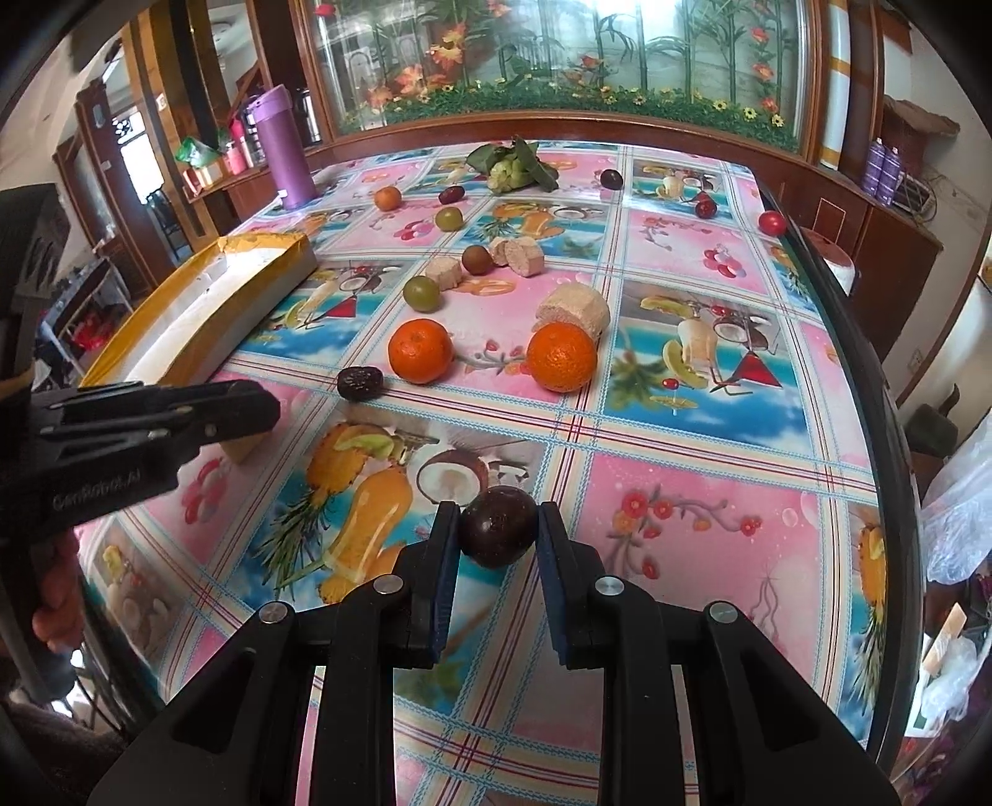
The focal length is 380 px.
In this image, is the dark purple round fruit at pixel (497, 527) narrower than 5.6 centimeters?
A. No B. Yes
B
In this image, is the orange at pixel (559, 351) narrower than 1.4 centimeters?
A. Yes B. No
B
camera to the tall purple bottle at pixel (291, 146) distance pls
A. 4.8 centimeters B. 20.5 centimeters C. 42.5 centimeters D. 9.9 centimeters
C
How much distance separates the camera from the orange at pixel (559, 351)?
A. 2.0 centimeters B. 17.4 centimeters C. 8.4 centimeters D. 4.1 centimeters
B
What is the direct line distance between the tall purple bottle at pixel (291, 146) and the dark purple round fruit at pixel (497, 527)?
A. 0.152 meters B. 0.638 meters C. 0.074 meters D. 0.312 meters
B
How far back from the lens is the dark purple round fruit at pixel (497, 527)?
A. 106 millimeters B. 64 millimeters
A
